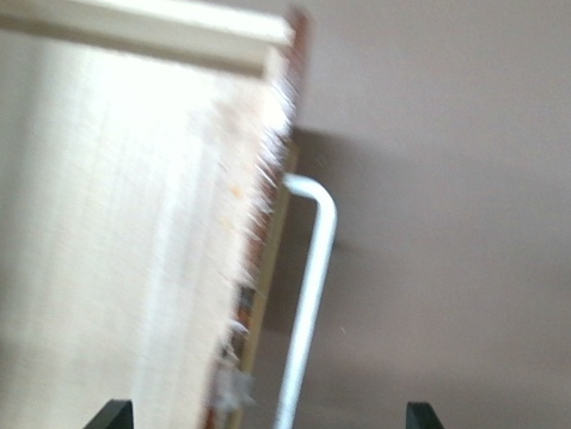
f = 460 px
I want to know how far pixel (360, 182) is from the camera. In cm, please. It's 40.7 cm away.
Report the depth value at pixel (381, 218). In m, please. Pixel (381, 218) sits about 0.403 m away.
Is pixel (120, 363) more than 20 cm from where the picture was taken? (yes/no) Yes.
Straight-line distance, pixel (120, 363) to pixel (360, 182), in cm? I'd say 24.0 cm.
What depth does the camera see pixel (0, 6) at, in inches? 10.9 in or so.
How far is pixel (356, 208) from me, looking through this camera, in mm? It's 406 mm away.
